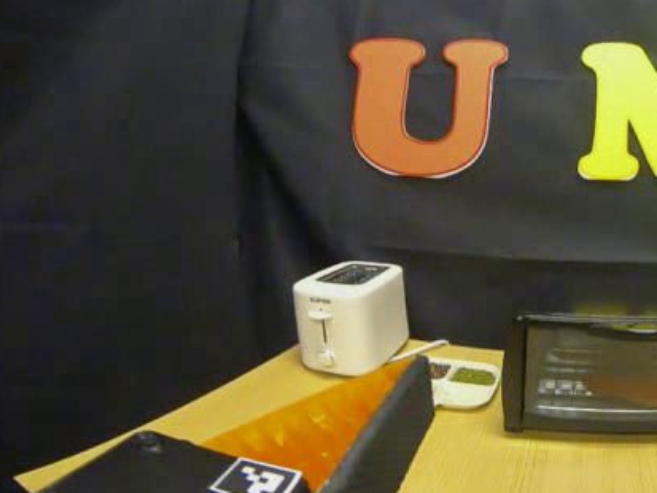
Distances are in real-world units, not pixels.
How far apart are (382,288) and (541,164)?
1.240 feet

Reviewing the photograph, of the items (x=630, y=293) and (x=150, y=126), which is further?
(x=150, y=126)

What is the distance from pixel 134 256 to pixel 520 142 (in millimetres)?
741

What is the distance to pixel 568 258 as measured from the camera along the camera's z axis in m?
0.827

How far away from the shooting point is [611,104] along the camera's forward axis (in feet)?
2.469

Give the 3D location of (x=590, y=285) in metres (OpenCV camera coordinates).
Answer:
(0.330, 0.067, 0.593)

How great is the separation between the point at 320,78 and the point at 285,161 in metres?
0.191

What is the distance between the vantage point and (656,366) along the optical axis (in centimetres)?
46.4

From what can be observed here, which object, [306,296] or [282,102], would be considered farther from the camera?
[282,102]

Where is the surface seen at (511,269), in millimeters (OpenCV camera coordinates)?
(323, 51, 873)

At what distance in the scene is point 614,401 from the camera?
1.633 ft

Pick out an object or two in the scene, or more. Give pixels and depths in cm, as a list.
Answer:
- black electric oven [616,368]: 48.5 cm
- white toaster [350,317]: 71.9 cm

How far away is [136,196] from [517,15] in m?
0.792

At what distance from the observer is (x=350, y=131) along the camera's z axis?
95.4cm

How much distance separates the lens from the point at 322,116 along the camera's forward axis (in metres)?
0.952

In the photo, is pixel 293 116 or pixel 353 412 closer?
pixel 353 412

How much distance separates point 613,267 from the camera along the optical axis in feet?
2.611

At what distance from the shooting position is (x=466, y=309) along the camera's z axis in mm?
921
